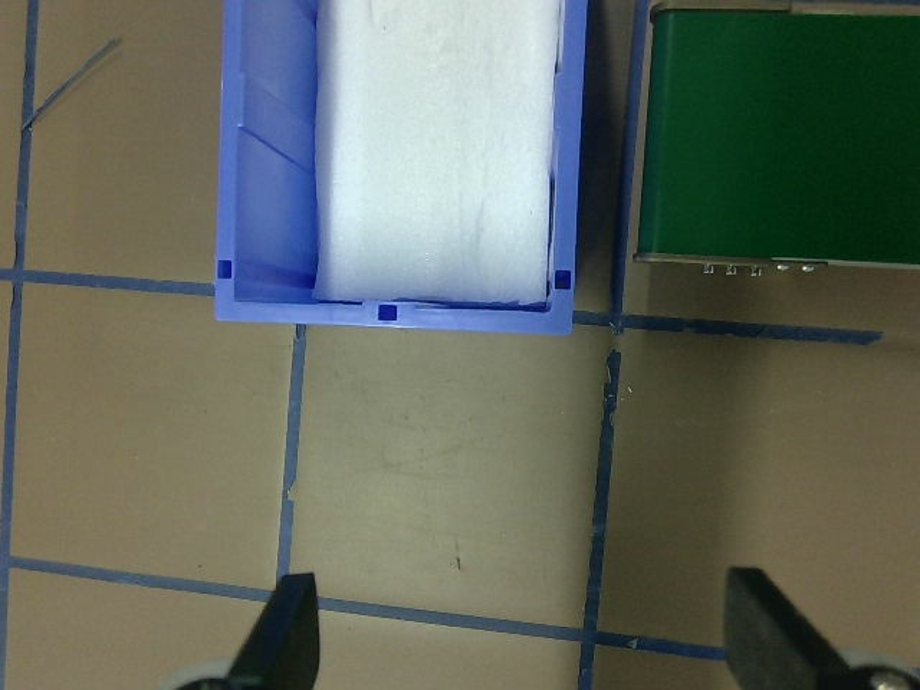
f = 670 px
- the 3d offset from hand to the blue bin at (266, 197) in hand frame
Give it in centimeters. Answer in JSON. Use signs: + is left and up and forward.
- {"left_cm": 13.6, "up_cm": 12.1, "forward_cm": 26.6}
